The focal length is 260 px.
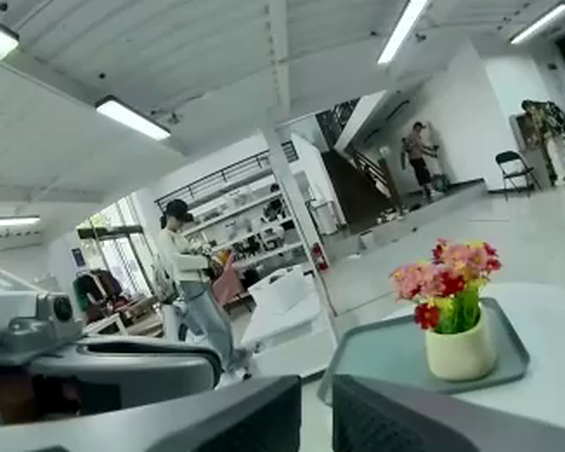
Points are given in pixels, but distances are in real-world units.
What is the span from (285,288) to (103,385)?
5.382 ft

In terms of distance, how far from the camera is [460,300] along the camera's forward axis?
11.21 inches

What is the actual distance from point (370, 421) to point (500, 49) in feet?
18.545

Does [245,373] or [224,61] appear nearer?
[245,373]

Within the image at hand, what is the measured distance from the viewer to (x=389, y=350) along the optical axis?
0.444 meters

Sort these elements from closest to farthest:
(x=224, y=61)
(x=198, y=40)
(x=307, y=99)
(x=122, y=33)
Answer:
(x=122, y=33), (x=198, y=40), (x=224, y=61), (x=307, y=99)

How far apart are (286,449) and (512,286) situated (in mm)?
599

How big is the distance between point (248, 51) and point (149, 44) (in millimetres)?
1060

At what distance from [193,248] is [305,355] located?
1279 mm

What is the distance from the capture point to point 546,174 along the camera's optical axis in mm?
2822

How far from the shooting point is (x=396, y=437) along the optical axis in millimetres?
57

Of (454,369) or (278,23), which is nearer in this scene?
(454,369)

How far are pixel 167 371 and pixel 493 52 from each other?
18.184 feet

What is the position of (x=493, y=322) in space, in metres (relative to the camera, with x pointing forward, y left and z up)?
(0.361, -0.374, -0.171)

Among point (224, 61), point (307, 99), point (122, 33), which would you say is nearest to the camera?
point (122, 33)

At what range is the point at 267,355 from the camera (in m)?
1.443

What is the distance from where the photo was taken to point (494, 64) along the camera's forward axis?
316.3cm

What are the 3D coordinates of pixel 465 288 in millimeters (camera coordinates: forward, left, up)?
(271, -225, -75)

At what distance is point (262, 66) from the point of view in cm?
293.8

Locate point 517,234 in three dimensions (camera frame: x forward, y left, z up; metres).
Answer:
(2.095, -2.421, -0.049)

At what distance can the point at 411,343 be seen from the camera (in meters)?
0.432

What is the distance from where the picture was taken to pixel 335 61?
10.674 feet

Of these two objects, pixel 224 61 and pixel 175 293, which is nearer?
pixel 175 293
